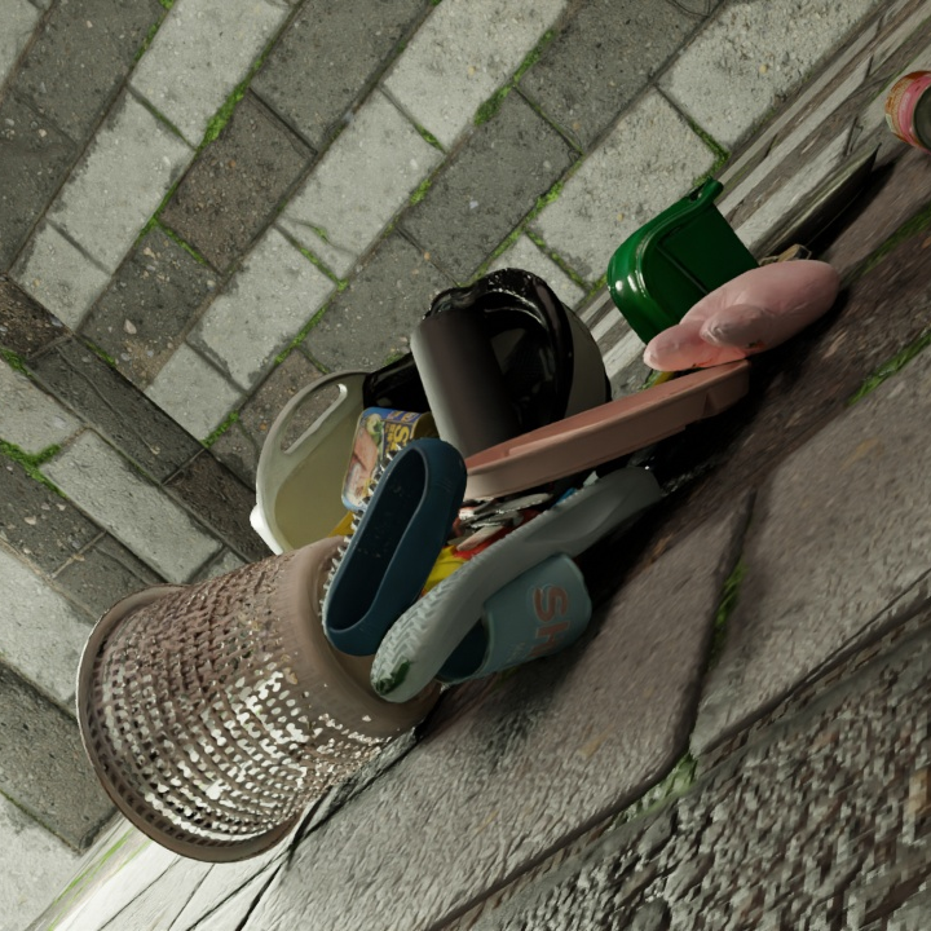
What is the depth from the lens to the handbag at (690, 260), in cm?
92.1
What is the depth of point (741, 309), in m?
0.780
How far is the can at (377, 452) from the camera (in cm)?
104.9
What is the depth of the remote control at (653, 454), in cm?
85.6
